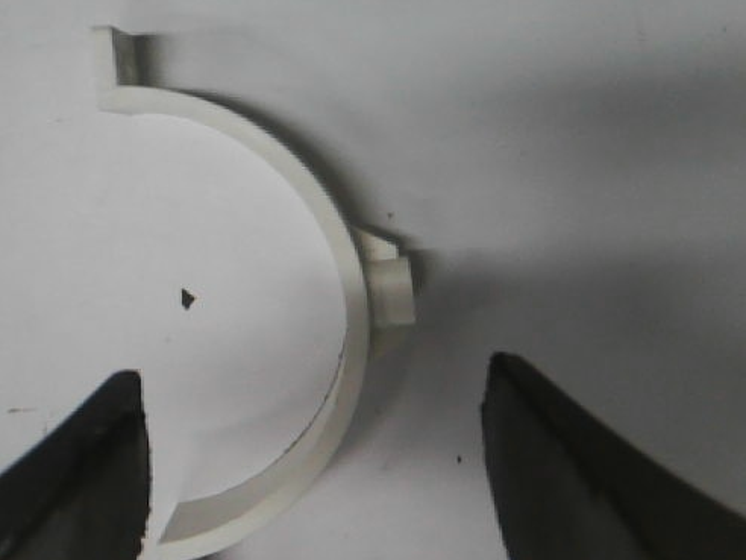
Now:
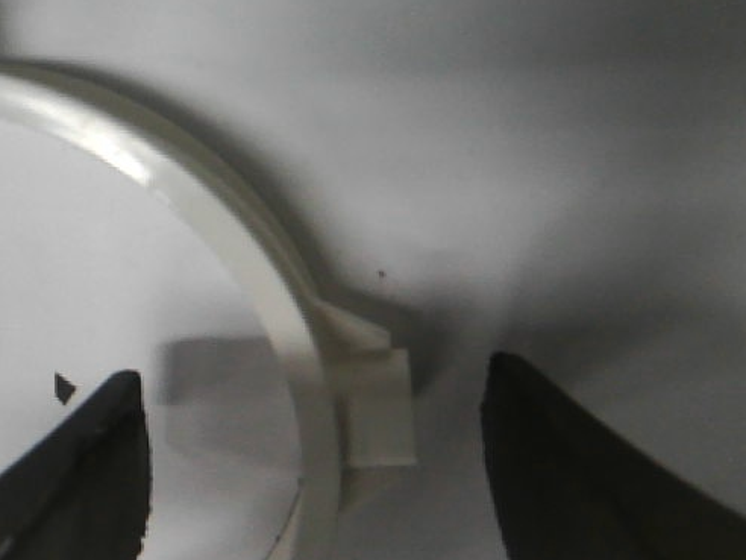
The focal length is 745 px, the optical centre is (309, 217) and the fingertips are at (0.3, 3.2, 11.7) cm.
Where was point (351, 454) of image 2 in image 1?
[375, 318]
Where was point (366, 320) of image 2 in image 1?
[382, 241]
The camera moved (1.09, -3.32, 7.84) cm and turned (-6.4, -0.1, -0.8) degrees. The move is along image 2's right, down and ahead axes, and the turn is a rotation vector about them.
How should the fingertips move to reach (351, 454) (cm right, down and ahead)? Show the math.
In image 1: (375, 318)
Lens distortion: small
With the camera's turn undone = (375, 318) rotated by (6.4, 0.1, 0.8) degrees = (375, 235)
Shift in y = 235 - 454 = -219 px
Pixels from centre = 235 - 217 = 18 px
Depth = (focal length · move down - pixels from centre · move ahead) / shift = (745 · (-3.32) - 18 · 7.84) / (-219) = (-2473.4 - 141.12) / (-219) = -2614.52 / (-219) = 11.9 cm
Right of the camera = (x - centre x) · depth / focal length = (351 - 309) · 11.9 / 745 = 0.7 cm
Down from the camera = (y - centre y) · depth / focal length = (454 - 217) · 11.9 / 745 = 3.8 cm
From the fingertips = (right, down, depth) - fingertips = (0.7, 3.8, 11.9) - (0.3, 3.2, 11.7) = (0.4, 0.6, 0.2) cm
Between the fingers? yes
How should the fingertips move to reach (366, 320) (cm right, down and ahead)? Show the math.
In image 1: (382, 241)
Lens distortion: small
With the camera's turn undone = (382, 241) rotated by (6.4, 0.1, 0.8) degrees = (384, 159)
Shift in y = 159 - 320 = -161 px
Pixels from centre = 159 - 217 = -58 px
Depth = (focal length · move down - pixels from centre · move ahead) / shift = (745 · (-3.32) - (-58) · 7.84) / (-161) = (-2473.4 - (-454.72)) / (-161) = -2018.68 / (-161) = 12.5 cm
Right of the camera = (x - centre x) · depth / focal length = (366 - 309) · 12.5 / 745 = 1.0 cm
Down from the camera = (y - centre y) · depth / focal length = (320 - 217) · 12.5 / 745 = 1.7 cm
From the fingertips = (right, down, depth) - fingertips = (1.0, 1.7, 12.5) - (0.3, 3.2, 11.7) = (0.7, -1.5, 0.8) cm
Between the fingers? maybe
